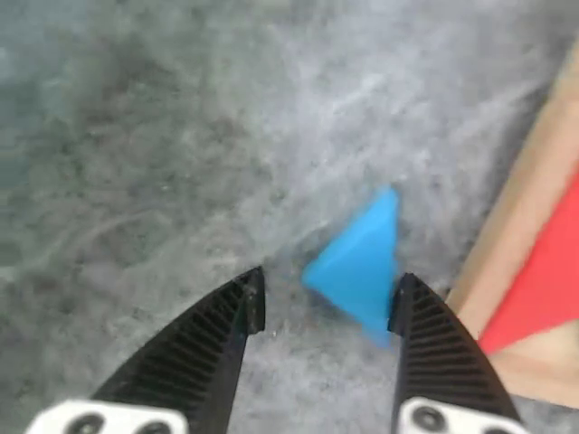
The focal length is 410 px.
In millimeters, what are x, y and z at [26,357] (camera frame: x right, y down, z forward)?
(-94, 52, 149)

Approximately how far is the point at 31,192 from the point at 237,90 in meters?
0.071

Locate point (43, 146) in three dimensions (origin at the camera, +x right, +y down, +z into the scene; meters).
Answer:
(-0.071, -0.019, 0.121)

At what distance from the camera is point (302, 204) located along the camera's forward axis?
0.406ft

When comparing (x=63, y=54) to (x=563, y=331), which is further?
(x=563, y=331)

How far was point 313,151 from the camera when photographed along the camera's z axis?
0.118 m

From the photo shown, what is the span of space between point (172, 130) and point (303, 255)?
55 millimetres

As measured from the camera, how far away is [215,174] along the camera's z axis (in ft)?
0.400

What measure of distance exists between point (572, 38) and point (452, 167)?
0.140ft

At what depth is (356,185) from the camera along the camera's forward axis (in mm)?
121

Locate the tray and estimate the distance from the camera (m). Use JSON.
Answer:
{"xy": [520, 212], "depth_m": 0.116}

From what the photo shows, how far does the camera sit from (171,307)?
0.455 feet

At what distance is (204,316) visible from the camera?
10.3 centimetres

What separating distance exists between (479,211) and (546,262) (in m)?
0.024

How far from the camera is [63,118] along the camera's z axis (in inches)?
4.66

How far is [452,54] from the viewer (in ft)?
0.356

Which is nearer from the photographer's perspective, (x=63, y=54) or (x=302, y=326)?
(x=63, y=54)

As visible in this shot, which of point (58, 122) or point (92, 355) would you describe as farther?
point (92, 355)
